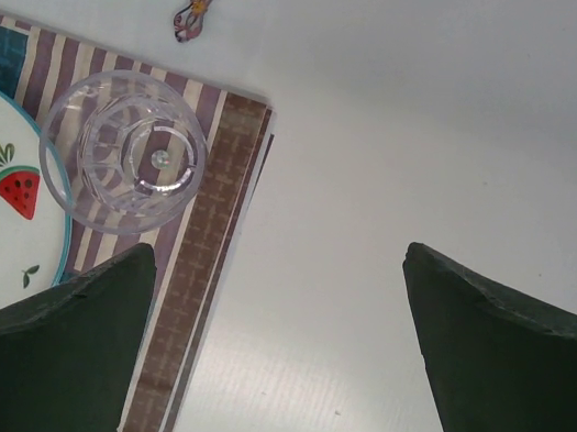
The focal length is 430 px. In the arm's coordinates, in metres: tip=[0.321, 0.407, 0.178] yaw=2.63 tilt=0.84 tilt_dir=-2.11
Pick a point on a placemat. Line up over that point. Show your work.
Placemat: pixel (32, 62)
Going straight down, the gripper lands at: (271, 212)
Gap right in the picture ≈ -0.167 m
Gap up in the picture ≈ 0.106 m
Picture right, in the arm's axes = (cos(yaw), sin(yaw)) = (cos(2.63), sin(2.63)) = (-0.872, 0.490)
Picture up, in the arm's axes = (-sin(yaw), cos(yaw)) = (-0.490, -0.872)
Move = gap right × picture right + gap up × picture up = -0.167 × (-0.872, 0.490) + 0.106 × (-0.490, -0.872) = (0.094, -0.174) m
Target = tip + move = (0.321, 0.407) + (0.094, -0.174) = (0.415, 0.233) m
Distance to move = √(0.094² + (-0.174)²) = 0.198 m
Lined up before moving (within 0.02 m)? 0.198 ≥ 0.02, so no
